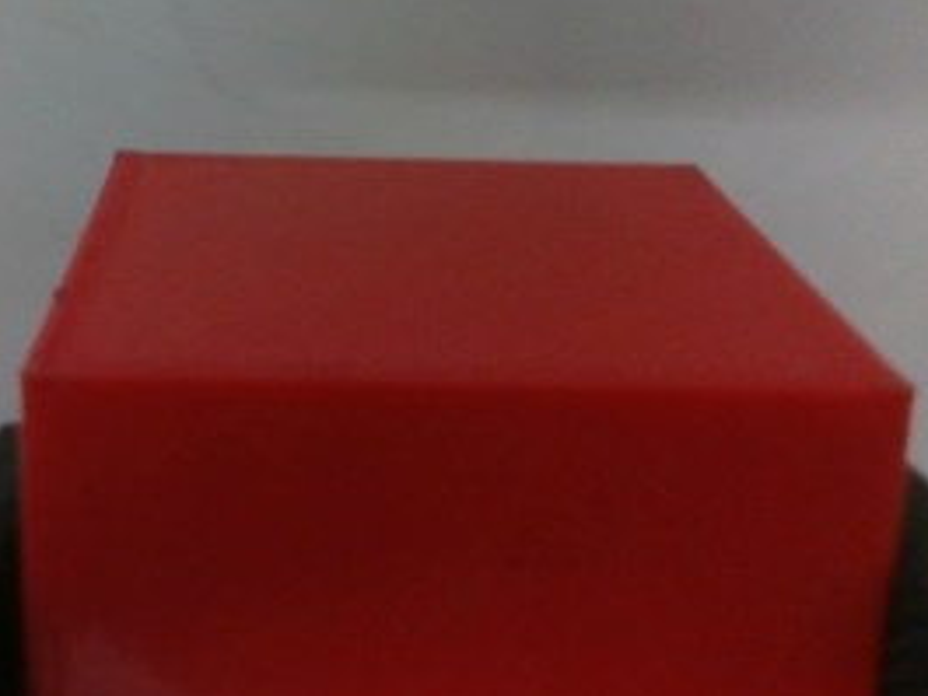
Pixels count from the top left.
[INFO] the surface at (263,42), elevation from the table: 0 centimeters
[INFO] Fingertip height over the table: 7 centimeters
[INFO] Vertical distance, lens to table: 19 centimeters
